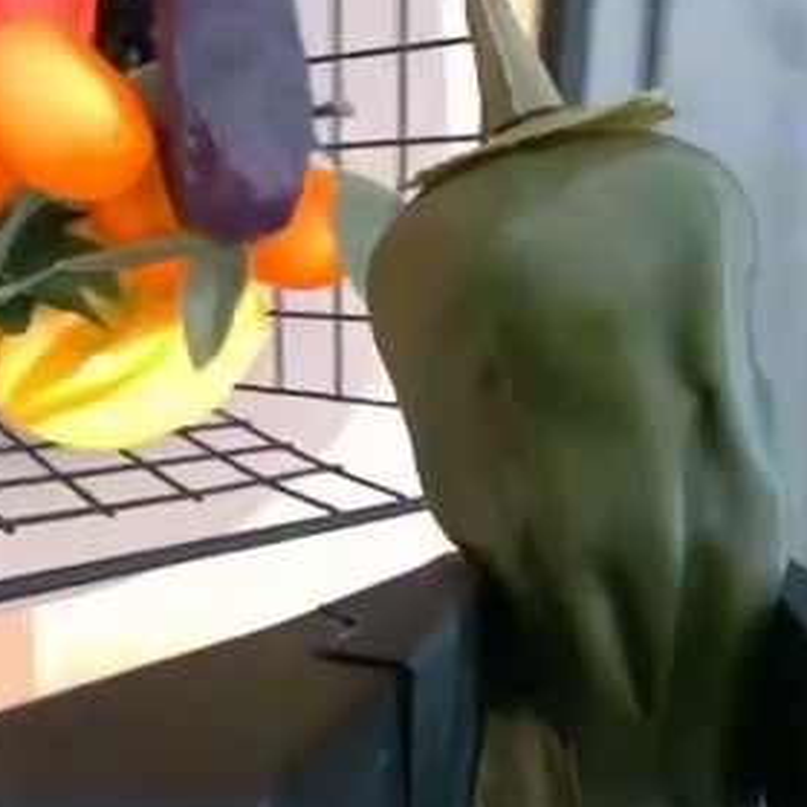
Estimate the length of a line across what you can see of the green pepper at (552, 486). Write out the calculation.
Physical size ≈ 3.4 cm
Edges: (427, 499), (767, 466)
Size in pixels = √((767 - 427)² + (499 - 466)²) = 342 px
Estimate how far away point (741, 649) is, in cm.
8.8
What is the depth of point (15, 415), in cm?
26.8
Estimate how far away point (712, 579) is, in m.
0.086
